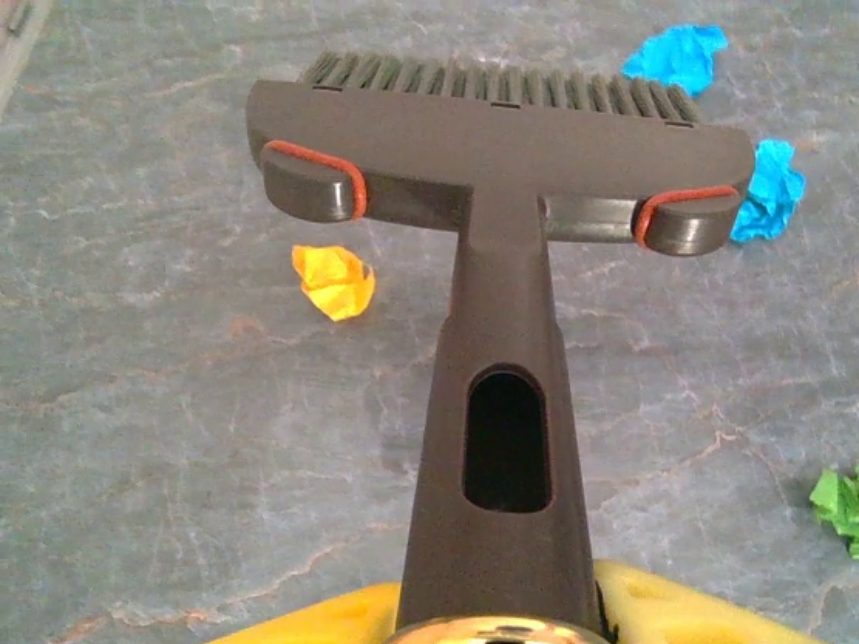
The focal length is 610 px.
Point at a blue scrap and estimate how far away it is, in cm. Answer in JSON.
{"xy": [674, 57], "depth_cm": 40.5}
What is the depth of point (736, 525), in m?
0.324
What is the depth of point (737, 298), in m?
0.368
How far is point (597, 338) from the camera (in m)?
0.351
